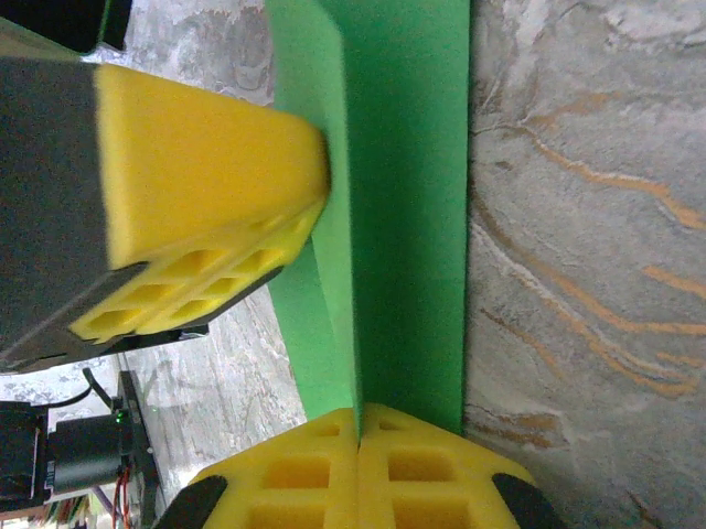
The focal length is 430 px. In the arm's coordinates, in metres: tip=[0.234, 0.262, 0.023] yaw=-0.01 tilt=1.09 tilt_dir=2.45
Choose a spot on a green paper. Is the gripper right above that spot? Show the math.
Green paper: pixel (388, 237)
Where the gripper would land: (400, 421)
Gap right in the picture ≈ 0.010 m (as if seen from straight overhead; perspective puts the point's pixel left of the landing spot)
Gap up in the picture ≈ 0.040 m
Picture right, in the arm's axes = (cos(yaw), sin(yaw)) = (cos(-0.01), sin(-0.01)) = (1.000, -0.010)
Picture up, in the arm's axes = (-sin(yaw), cos(yaw)) = (0.010, 1.000)
Move = gap right × picture right + gap up × picture up = 0.010 × (1.000, -0.010) + 0.040 × (0.010, 1.000) = (0.010, 0.040) m
Target = tip + move = (0.234, 0.262) + (0.010, 0.040) = (0.244, 0.302) m
Distance to move = √(0.010² + 0.040²) = 0.041 m
Lined up (within 0.02 m)? 0.041 ≥ 0.02, so no
